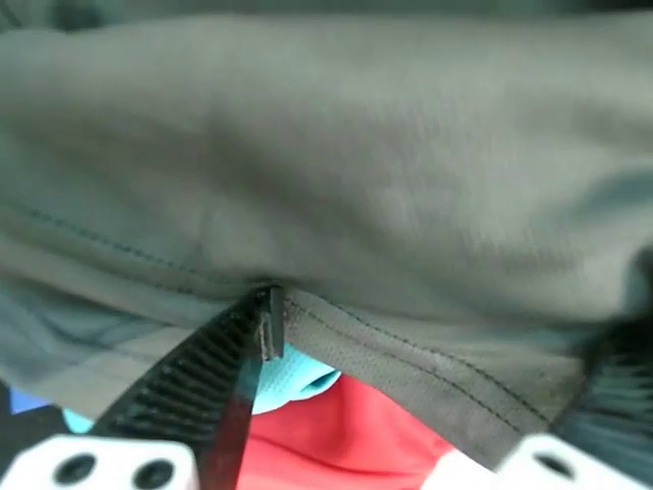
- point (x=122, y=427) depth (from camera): 3.9 inches
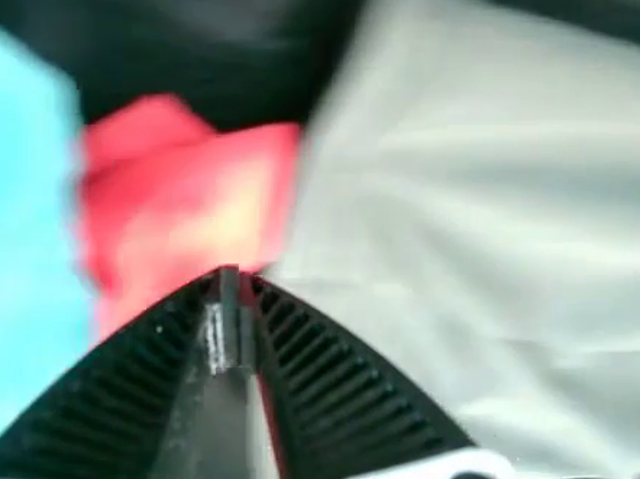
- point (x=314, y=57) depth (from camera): 6.0 inches
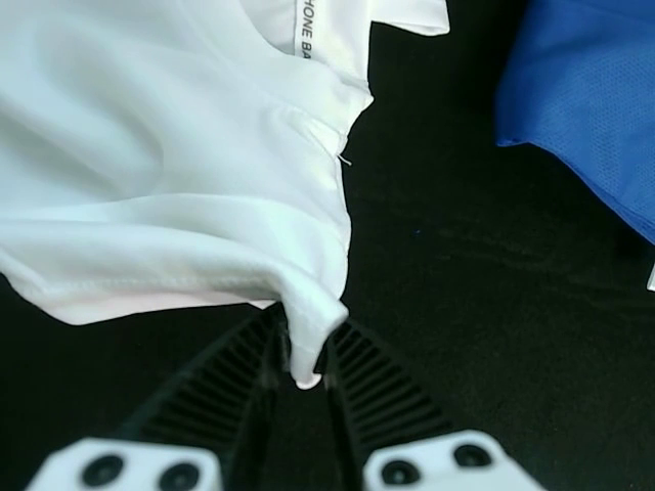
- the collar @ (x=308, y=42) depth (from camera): 6.3 inches
